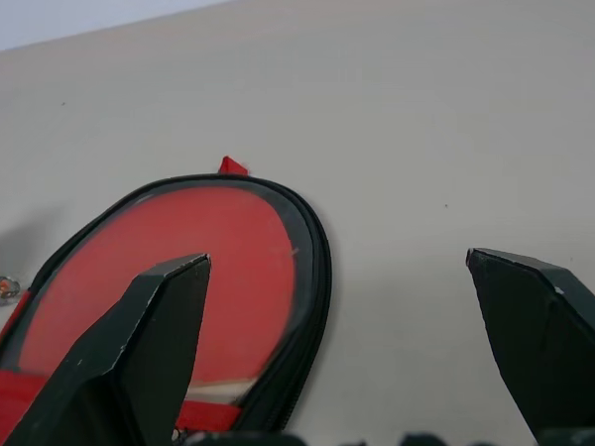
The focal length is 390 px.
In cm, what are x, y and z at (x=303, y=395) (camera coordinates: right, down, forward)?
(0.3, 6.9, 15.6)

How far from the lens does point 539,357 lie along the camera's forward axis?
0.073m

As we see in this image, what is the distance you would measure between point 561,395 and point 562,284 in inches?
0.77

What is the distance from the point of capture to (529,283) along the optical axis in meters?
0.077

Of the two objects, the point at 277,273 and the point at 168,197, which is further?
the point at 168,197

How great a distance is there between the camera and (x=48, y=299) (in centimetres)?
21.3

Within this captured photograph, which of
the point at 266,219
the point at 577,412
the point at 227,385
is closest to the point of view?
the point at 577,412

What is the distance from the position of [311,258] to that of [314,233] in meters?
0.016

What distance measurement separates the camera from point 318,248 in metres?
0.188

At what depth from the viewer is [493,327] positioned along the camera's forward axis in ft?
0.293

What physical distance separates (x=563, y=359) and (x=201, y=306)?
76 mm

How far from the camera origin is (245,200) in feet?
0.745

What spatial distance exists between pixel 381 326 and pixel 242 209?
0.102m

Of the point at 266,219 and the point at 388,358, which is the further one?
the point at 266,219

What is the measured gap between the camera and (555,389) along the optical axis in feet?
0.229

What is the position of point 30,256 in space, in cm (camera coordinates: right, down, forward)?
(-17.8, 2.2, 25.5)

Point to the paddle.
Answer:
(241, 274)

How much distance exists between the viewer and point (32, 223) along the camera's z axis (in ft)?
0.910
